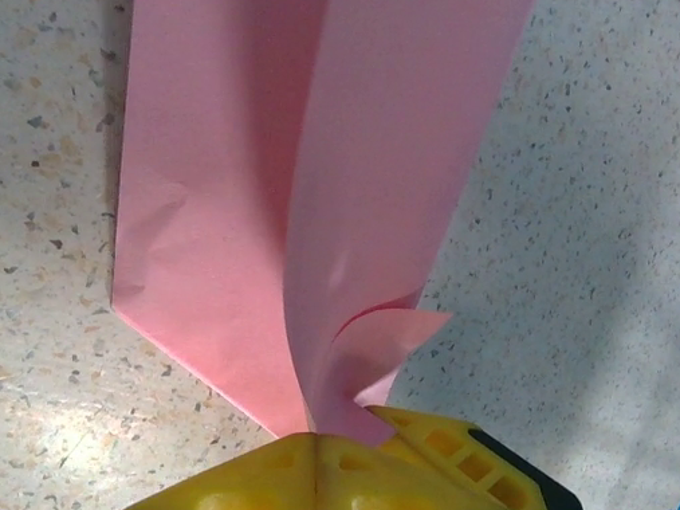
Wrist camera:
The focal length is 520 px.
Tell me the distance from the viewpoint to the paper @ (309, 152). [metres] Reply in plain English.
The depth of the paper @ (309, 152) is 0.145 m.

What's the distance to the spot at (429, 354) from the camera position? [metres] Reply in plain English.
The spot at (429, 354) appears at a camera distance of 0.209 m.

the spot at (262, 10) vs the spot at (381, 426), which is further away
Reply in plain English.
Comparing how far the spot at (262, 10) and the spot at (381, 426) are from the camera, the farther is the spot at (381, 426).

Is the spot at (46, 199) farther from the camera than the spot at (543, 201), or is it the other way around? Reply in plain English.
Depth comparison of the spot at (46, 199) and the spot at (543, 201): the farther is the spot at (543, 201).

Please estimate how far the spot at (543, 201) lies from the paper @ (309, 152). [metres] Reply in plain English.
The segment joining the spot at (543, 201) and the paper @ (309, 152) has a length of 0.120 m.

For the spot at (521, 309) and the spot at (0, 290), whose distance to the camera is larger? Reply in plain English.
In terms of distance to the camera, between the spot at (521, 309) and the spot at (0, 290) the larger belongs to the spot at (521, 309).

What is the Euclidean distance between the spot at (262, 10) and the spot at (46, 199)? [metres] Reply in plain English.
The segment joining the spot at (262, 10) and the spot at (46, 199) has a length of 0.066 m.

